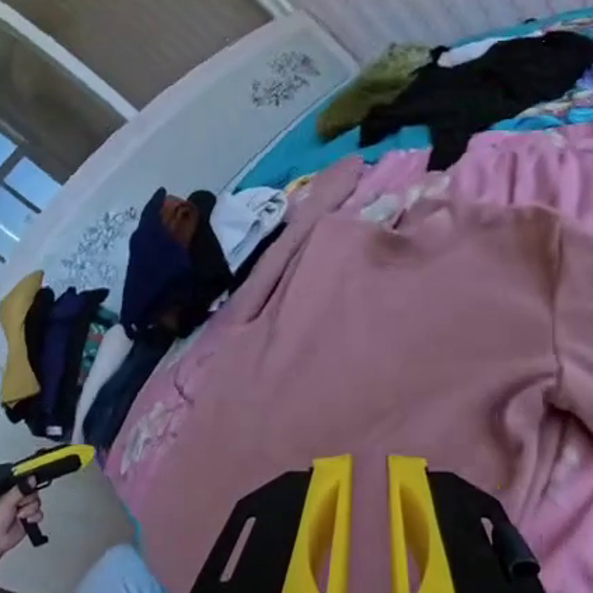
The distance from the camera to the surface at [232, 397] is 23.4 in.
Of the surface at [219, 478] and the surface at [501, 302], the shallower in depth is the surface at [501, 302].
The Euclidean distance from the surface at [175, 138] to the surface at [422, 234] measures 50.8 in.
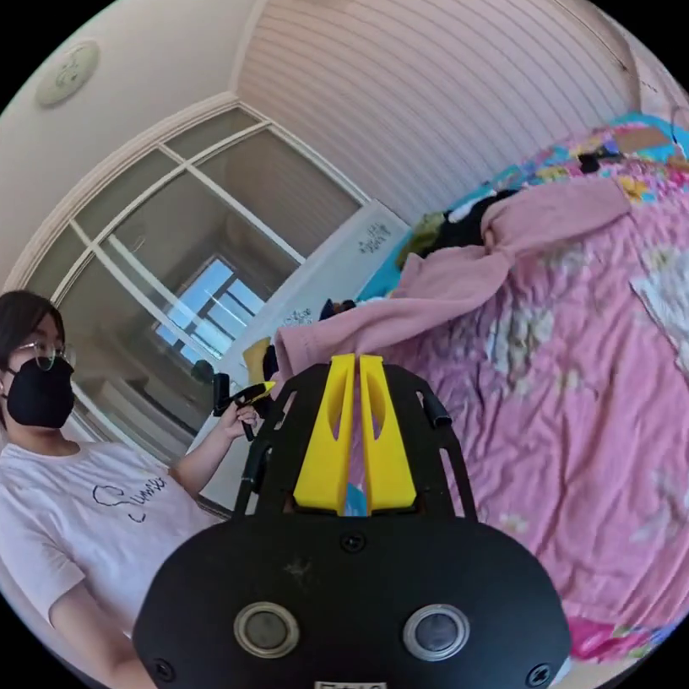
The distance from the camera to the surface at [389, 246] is 77.3 in.
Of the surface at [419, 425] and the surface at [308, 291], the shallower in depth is the surface at [419, 425].
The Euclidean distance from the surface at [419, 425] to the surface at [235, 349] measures 66.2 in.
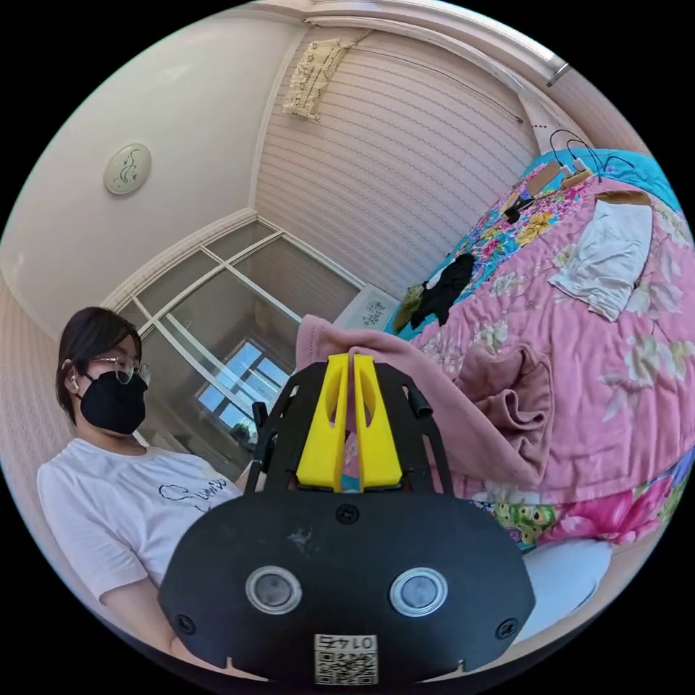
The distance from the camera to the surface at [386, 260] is 85.9 in.
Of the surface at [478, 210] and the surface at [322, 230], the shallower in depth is the surface at [478, 210].
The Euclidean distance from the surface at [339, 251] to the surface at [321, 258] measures 10.9 in.
